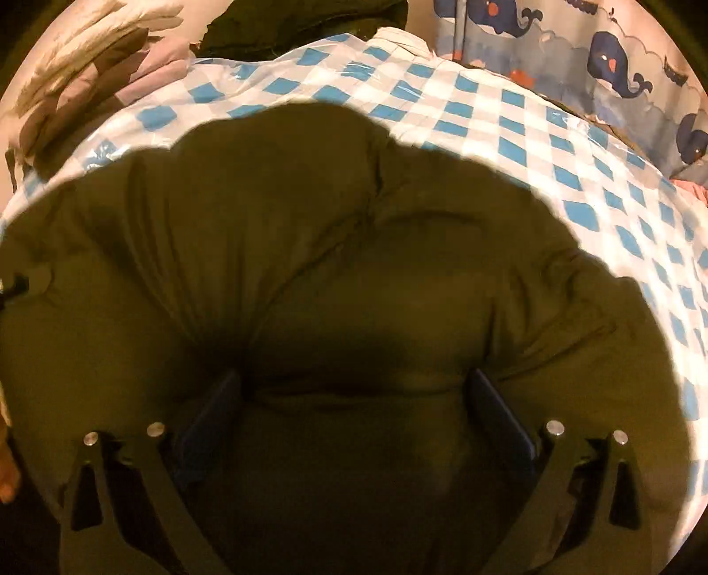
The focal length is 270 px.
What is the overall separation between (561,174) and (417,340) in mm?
445

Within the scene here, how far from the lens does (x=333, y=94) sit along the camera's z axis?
395 millimetres

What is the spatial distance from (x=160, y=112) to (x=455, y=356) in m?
0.498

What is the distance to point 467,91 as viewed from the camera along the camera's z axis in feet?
1.392

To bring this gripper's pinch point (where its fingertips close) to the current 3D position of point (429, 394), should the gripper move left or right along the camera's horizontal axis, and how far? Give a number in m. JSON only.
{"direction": "right", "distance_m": 0.031}

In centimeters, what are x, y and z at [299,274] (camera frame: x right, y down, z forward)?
(-2.3, -0.8, 11.3)

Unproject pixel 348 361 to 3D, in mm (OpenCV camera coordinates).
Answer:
(-3, 27, 108)

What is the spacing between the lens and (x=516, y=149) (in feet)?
1.150

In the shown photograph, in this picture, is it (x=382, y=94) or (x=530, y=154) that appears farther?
(x=382, y=94)

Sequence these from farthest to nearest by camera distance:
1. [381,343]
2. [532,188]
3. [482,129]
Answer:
[482,129] → [532,188] → [381,343]

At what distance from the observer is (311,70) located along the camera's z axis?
40.3cm

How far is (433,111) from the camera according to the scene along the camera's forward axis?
1.334 feet

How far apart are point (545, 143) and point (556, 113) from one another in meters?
0.149

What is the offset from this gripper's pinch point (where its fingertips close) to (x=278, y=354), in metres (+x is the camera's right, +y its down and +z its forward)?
(-0.033, -0.012, -0.021)

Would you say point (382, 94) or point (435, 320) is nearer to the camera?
point (435, 320)

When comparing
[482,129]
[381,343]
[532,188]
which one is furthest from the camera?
[482,129]

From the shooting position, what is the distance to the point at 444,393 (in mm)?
110

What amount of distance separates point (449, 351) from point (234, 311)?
9.3cm

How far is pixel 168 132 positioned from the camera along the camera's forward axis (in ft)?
0.940

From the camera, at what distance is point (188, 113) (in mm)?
307

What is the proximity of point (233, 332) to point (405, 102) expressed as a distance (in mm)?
509

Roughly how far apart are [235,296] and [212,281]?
0.013 meters

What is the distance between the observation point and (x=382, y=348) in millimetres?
107

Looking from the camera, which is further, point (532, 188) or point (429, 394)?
point (532, 188)

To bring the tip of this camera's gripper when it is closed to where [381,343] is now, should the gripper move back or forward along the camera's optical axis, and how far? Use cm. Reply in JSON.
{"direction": "back", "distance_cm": 2.2}

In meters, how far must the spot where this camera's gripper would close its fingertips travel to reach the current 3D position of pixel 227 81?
0.546

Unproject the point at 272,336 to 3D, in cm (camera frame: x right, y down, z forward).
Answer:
(-3.4, 1.7, 10.7)
